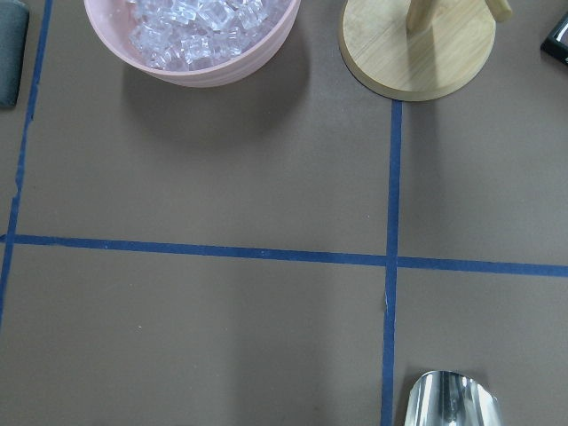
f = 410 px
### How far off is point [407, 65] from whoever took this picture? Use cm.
About 40.1 cm

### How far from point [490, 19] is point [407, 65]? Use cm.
About 9.0 cm

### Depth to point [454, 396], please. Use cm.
About 35.2 cm

